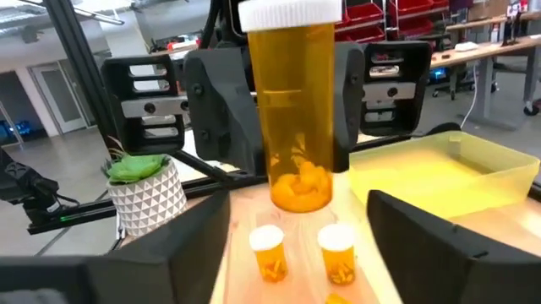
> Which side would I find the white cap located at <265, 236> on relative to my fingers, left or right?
left
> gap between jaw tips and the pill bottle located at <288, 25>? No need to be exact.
0.07 m
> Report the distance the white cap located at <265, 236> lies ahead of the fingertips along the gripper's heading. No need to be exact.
0.21 m
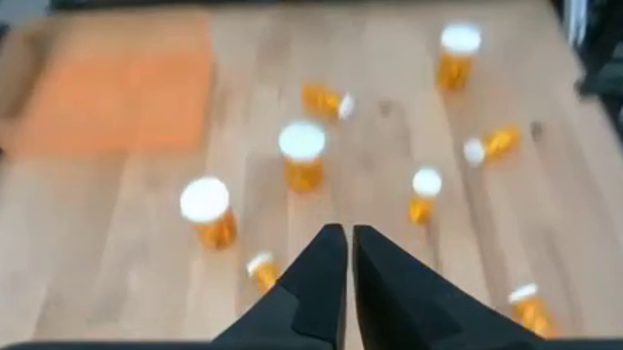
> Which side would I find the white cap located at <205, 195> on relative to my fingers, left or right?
left
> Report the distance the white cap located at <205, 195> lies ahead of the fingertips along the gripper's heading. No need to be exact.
0.30 m
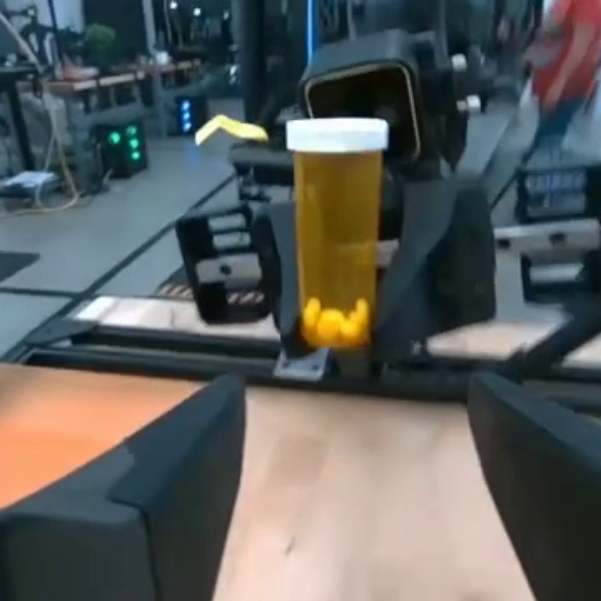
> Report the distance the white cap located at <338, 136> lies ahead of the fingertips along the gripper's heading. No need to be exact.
0.04 m
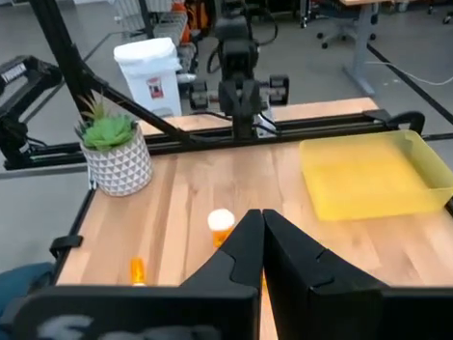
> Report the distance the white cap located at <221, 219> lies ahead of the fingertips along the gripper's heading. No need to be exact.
0.37 m
